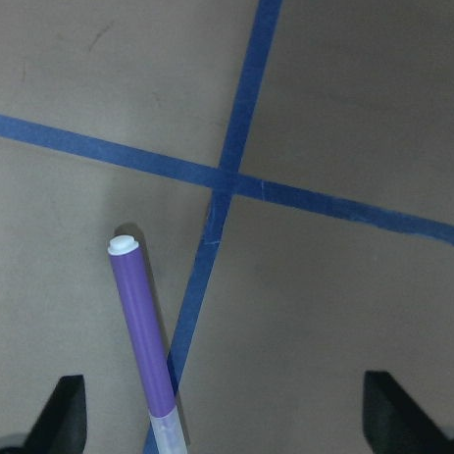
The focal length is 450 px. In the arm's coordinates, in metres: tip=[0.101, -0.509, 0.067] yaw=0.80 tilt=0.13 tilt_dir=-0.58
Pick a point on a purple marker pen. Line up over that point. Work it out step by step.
Purple marker pen: pixel (126, 253)
Where the gripper would land: (207, 296)
Gap right in the picture ≈ -0.039 m
Gap up in the picture ≈ 0.029 m
Picture right, in the arm's axes = (cos(yaw), sin(yaw)) = (cos(0.80), sin(0.80)) = (0.697, 0.717)
Picture up, in the arm's axes = (-sin(yaw), cos(yaw)) = (-0.717, 0.697)
Move = gap right * picture right + gap up * picture up = -0.039 * (0.697, 0.717) + 0.029 * (-0.717, 0.697) = (-0.048, -0.008) m
New position = tip + move = (0.101, -0.509) + (-0.048, -0.008) = (0.053, -0.517) m
Length of the move = sqrt((-0.048)^2 + (-0.008)^2) = 0.049 m
Lined up to begin with (within 0.02 m)? 0.049 >= 0.02, so no
